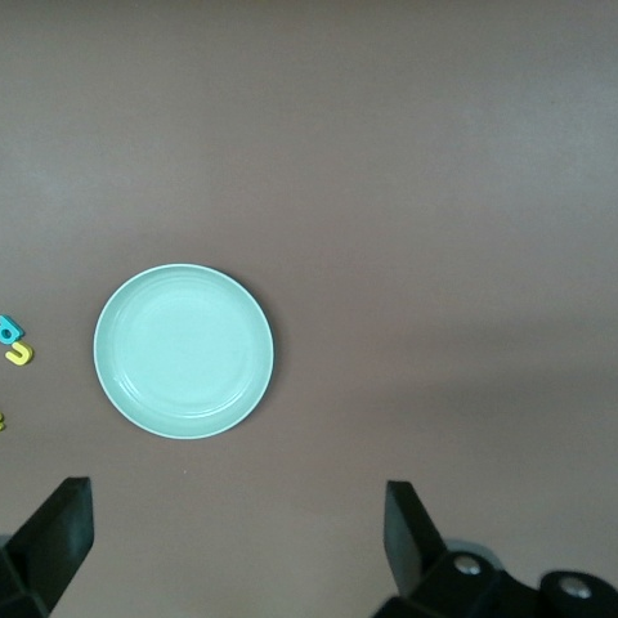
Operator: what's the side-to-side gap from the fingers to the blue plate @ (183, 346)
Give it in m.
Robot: 0.091 left
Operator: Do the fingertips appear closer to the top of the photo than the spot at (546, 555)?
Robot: yes
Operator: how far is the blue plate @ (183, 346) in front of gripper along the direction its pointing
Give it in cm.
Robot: 40.5
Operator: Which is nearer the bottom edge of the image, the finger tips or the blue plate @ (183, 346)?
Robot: the finger tips
